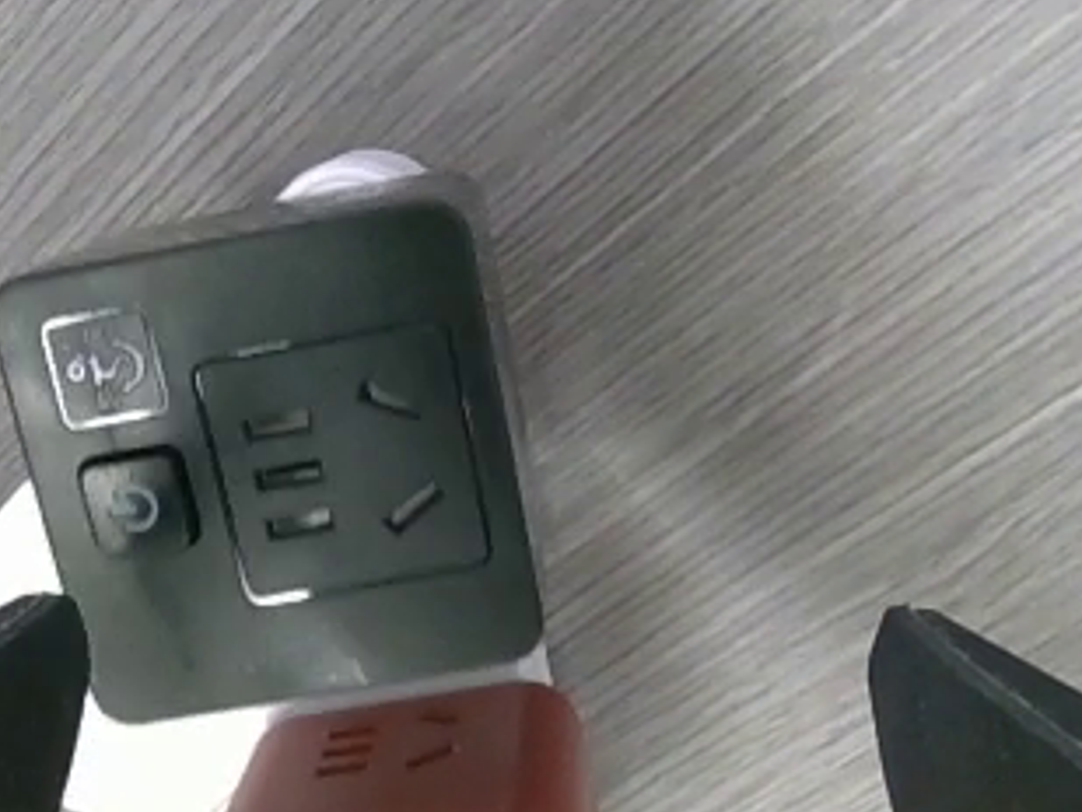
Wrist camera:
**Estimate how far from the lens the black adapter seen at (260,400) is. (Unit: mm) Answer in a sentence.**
The camera is separated from the black adapter seen at (260,400) by 163 mm.

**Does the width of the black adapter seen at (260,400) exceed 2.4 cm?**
Yes.

